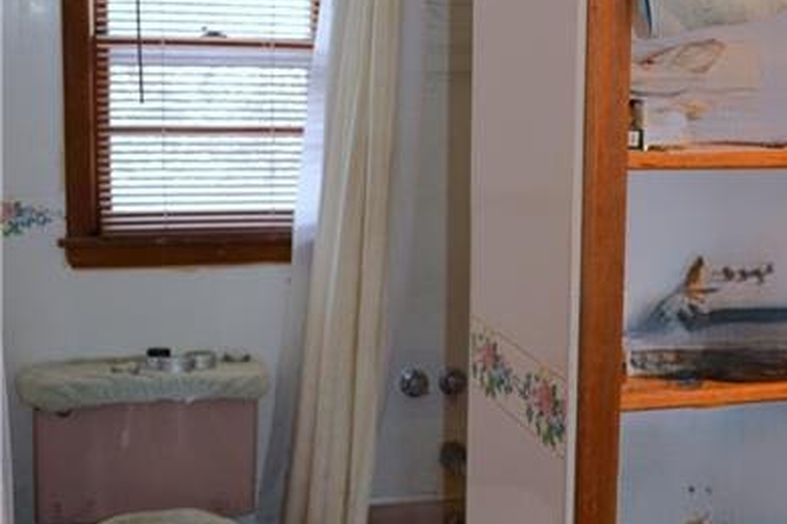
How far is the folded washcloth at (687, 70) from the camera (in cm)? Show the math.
Endpoints: (630, 68), (759, 64)
Real size ≈ 18.1 cm
Size in pixels = √((759 - 630)² + (68 - 64)²) = 129 px
Focal length ≈ 1330 px
Depth = focal length · real size / size in pixels = 1330 · 18.1 / 129 = 186.6 cm
